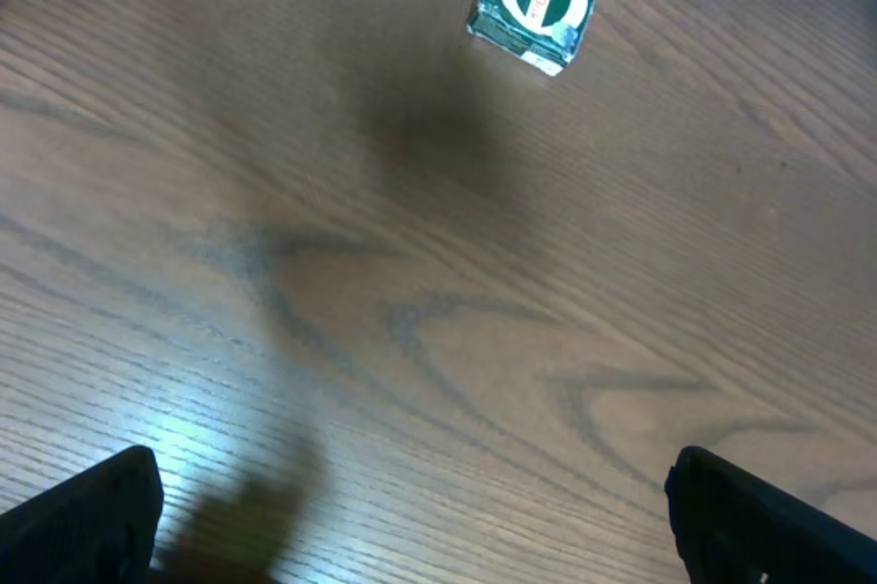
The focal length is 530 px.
The side-to-side move that centers the gripper on the green packet at x=533, y=26 is 6.9 cm to the right.
To be level with the green packet at x=533, y=26, the gripper must still advance 25.5 cm.
In the camera picture, the jaws need to travel toward the green packet at x=533, y=26 by going up.
